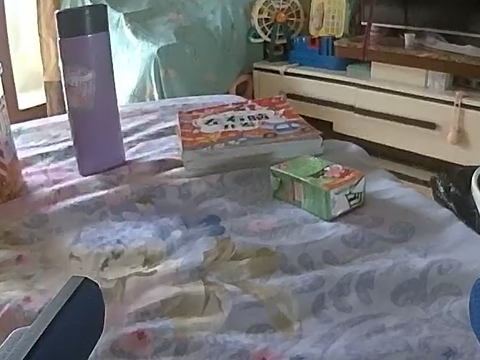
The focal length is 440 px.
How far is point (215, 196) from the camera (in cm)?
42.5
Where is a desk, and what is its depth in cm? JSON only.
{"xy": [224, 347], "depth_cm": 24.4}
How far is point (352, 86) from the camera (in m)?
1.668
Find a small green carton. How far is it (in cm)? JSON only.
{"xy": [317, 185], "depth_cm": 38.1}
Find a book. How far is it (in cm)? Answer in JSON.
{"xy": [245, 129], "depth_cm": 52.8}
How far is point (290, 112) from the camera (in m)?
0.589
